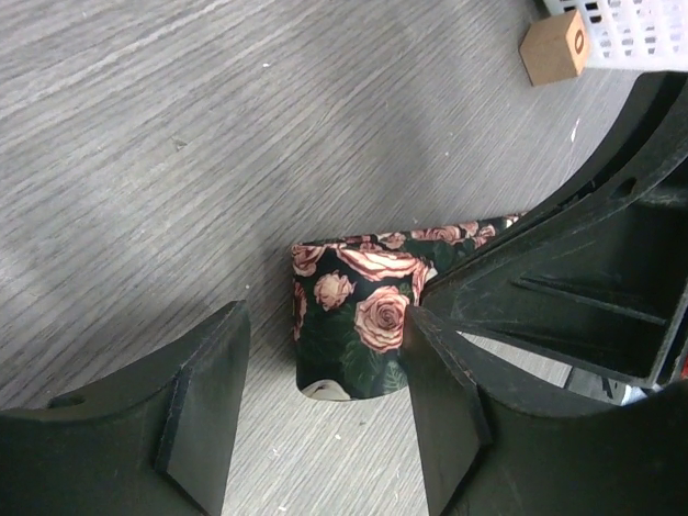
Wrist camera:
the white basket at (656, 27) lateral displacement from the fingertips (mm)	right by 196
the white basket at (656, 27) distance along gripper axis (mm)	199
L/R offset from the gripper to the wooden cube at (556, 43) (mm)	right by 140
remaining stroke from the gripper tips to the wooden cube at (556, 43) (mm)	199
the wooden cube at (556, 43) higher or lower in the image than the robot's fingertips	higher
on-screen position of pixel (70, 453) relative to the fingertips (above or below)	below
